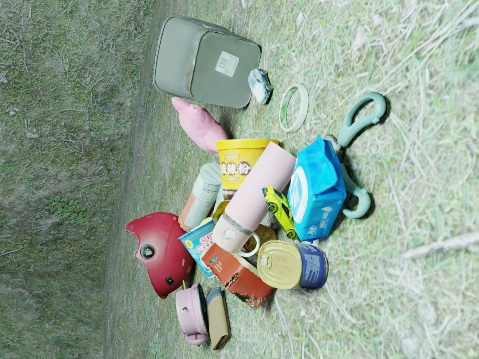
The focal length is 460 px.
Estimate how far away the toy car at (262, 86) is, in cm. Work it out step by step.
Opposite edges: (254, 69), (267, 104)
Real size across the line of sight ~ 7.8 cm
Size in pixels = sqrt((267 - 254)**2 + (104 - 69)**2) = 37 px
Distance = focal length * real size / size in pixels = 460 * 7.8 / 37 = 97.0 cm
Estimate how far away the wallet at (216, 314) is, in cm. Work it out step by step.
Opposite edges: (214, 287), (221, 347)
Real size across the line of sight ~ 13.6 cm
Size in pixels = sqrt((221 - 214)**2 + (347 - 287)**2) = 60 px
Distance = focal length * real size / size in pixels = 460 * 13.6 / 60 = 104.3 cm
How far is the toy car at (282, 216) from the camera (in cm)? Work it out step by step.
Opposite edges: (272, 187), (288, 238)
Real size across the line of sight ~ 8.6 cm
Size in pixels = sqrt((288 - 272)**2 + (238 - 187)**2) = 53 px
Distance = focal length * real size / size in pixels = 460 * 8.6 / 53 = 74.6 cm
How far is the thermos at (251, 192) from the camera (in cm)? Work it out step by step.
Opposite edges: (286, 151), (221, 248)
Real size across the line of sight ~ 20.1 cm
Size in pixels = sqrt((286 - 221)**2 + (248 - 151)**2) = 117 px
Distance = focal length * real size / size in pixels = 460 * 20.1 / 117 = 79.0 cm
